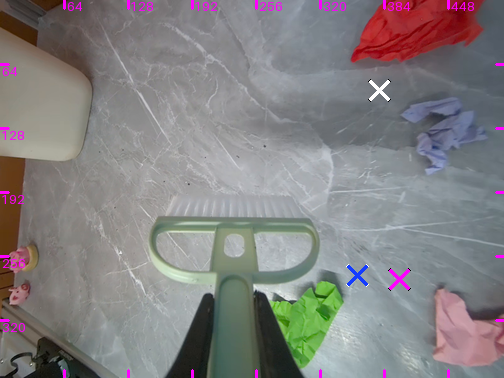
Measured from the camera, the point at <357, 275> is 23 centimeters away.
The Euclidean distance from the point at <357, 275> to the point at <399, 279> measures 4 centimeters.
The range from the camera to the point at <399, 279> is 22 centimeters.
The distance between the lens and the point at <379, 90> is 23 centimeters.
